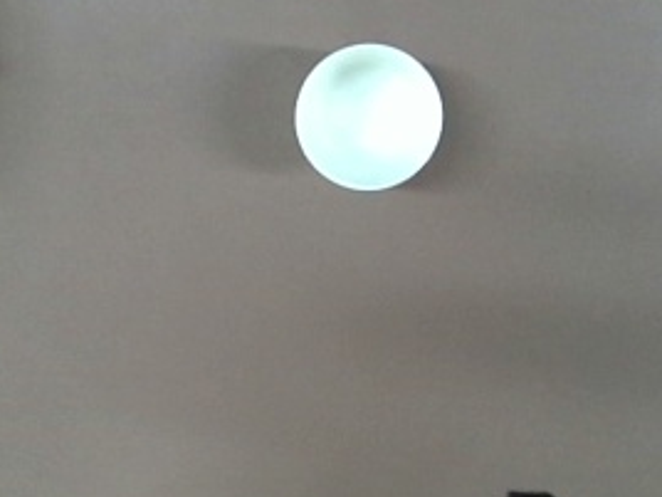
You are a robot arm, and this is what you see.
need width of the cup at (369, 110) Answer: 76 millimetres
Give me the range from the camera to the cup at (369, 110). Answer: 514 millimetres
